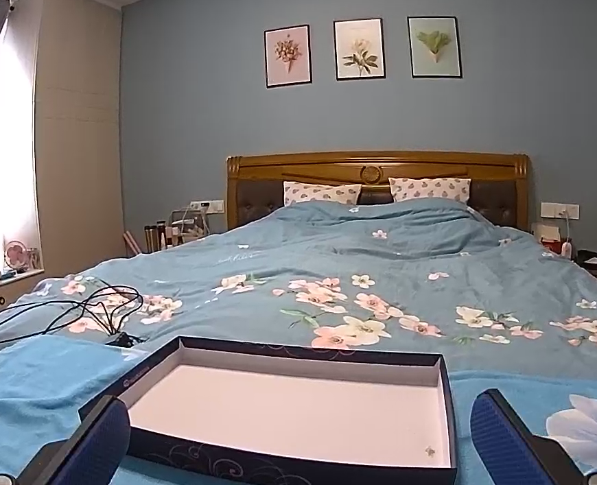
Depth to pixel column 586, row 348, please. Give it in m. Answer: 0.626
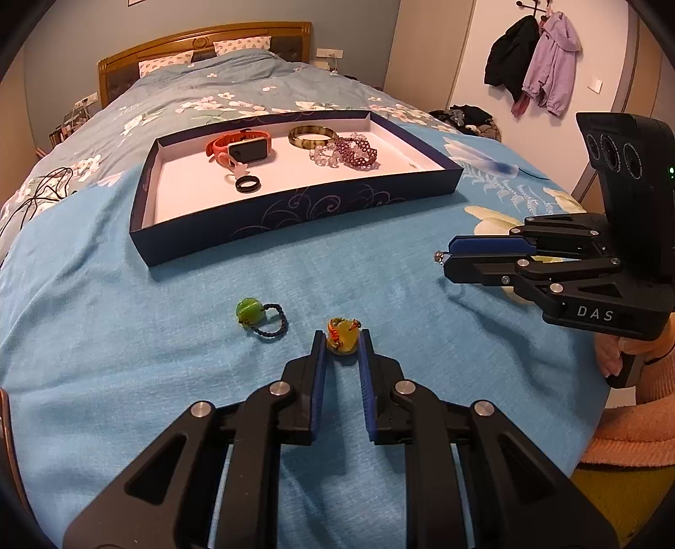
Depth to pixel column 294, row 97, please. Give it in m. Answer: 0.807
